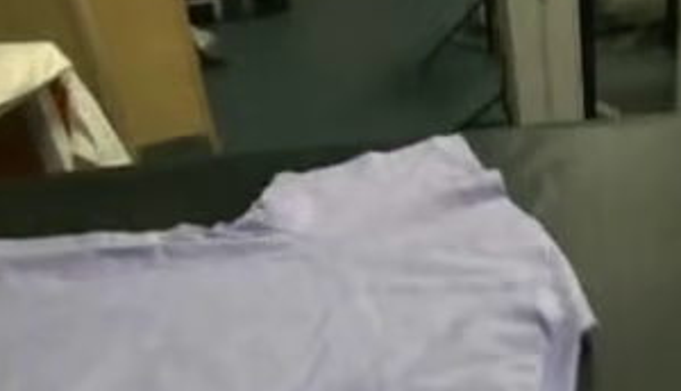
1. What depth would a depth sensor at the camera report for the spot at pixel (28, 19), in metres? Number only.
2.32
2. What distance is the spot at pixel (10, 342) from the camera at, in metres? Number only.
0.45
3. How far into the scene is the spot at pixel (300, 264), counting from the camera, in metres? Number only.
0.46
4. How far is the spot at pixel (55, 64) from where the picture was taken, in metres? Number only.
1.28
5. Work out whether the spot at pixel (559, 371) or the spot at pixel (160, 85) is the more distant one.
spot at pixel (160, 85)
